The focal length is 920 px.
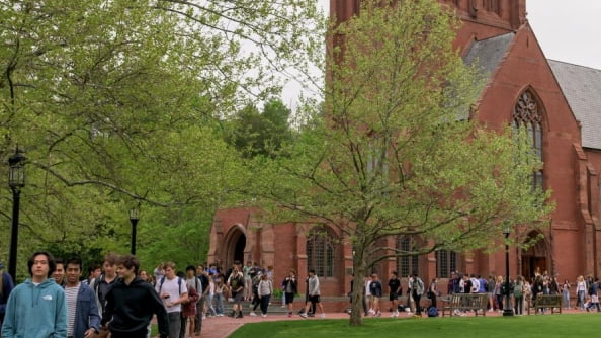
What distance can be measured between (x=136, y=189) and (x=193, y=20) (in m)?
3.59

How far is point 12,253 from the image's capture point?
53.0 feet

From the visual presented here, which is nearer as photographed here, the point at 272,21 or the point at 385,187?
the point at 272,21

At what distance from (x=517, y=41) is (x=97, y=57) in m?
35.9

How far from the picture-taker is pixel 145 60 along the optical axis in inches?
623

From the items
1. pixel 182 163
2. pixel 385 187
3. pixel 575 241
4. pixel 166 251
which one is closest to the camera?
pixel 182 163

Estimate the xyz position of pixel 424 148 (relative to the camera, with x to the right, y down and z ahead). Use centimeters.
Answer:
(371, -62, 2736)

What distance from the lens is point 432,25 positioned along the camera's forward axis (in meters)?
28.6

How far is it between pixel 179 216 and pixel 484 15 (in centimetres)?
2267

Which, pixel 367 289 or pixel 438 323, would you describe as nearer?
pixel 438 323

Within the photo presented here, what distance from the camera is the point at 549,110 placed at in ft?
161

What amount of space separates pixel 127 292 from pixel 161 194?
11147 mm

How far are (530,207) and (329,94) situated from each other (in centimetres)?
760

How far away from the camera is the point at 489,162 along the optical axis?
2769cm

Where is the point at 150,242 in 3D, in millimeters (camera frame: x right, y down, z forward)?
(-9622, 4720, 61580)

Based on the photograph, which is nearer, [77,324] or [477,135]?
[77,324]

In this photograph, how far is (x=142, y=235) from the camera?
174 feet

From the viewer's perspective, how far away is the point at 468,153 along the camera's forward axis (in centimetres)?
2720

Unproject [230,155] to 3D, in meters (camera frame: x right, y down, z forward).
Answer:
(-1.54, -0.31, 20.85)

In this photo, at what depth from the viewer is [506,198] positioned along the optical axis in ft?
90.3

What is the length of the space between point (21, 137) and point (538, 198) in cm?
2206

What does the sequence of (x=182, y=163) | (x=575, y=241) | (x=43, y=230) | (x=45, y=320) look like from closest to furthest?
1. (x=45, y=320)
2. (x=182, y=163)
3. (x=43, y=230)
4. (x=575, y=241)

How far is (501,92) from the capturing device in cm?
4665
